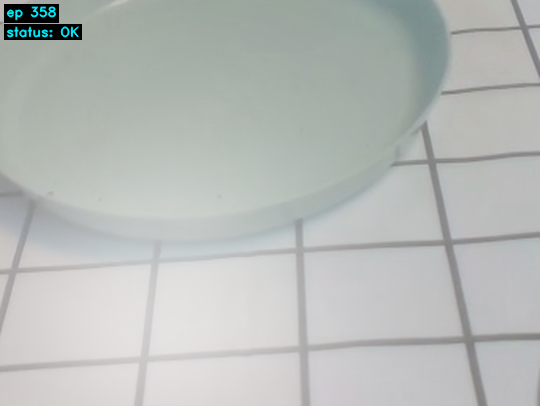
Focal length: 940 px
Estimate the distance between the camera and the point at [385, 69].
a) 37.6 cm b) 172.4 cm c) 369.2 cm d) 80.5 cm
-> a)
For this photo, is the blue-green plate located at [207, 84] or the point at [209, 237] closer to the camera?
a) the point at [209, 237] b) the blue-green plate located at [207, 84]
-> a)
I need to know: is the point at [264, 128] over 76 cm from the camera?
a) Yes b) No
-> b)
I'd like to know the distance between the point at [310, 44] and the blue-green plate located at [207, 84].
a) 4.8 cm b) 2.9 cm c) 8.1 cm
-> a)
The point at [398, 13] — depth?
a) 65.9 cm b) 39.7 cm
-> b)
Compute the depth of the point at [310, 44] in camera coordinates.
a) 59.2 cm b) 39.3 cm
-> b)
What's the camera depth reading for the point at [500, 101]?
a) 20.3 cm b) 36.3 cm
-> b)
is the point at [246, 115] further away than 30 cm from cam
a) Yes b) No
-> a)
